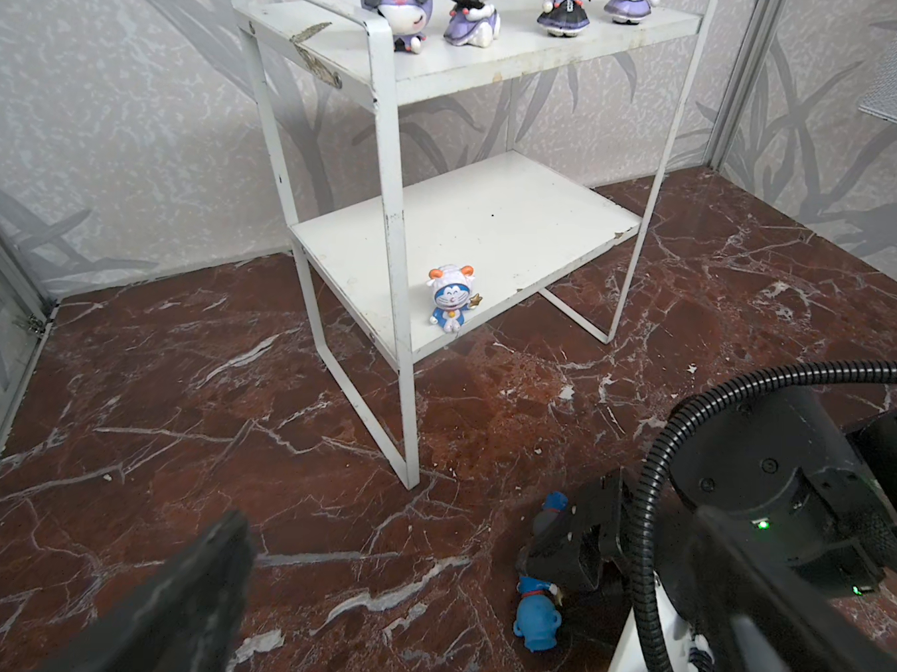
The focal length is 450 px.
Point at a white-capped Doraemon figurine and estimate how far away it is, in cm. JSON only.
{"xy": [448, 280], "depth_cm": 30.9}
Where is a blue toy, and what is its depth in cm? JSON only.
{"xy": [536, 623], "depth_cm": 32.0}
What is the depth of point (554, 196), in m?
0.486
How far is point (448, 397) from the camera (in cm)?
48.9
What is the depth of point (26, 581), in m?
0.350
